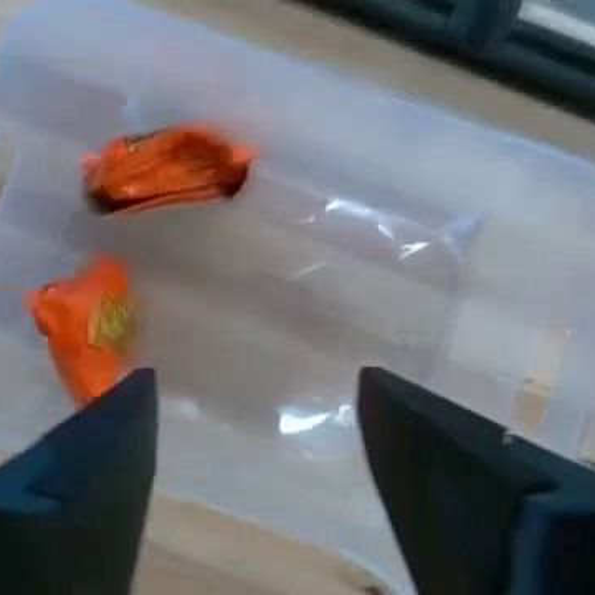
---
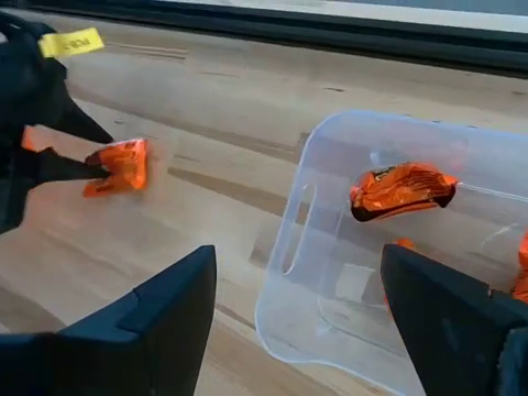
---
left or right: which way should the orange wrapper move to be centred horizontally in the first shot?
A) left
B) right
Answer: B)
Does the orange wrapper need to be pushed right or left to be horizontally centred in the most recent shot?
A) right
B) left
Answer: B)
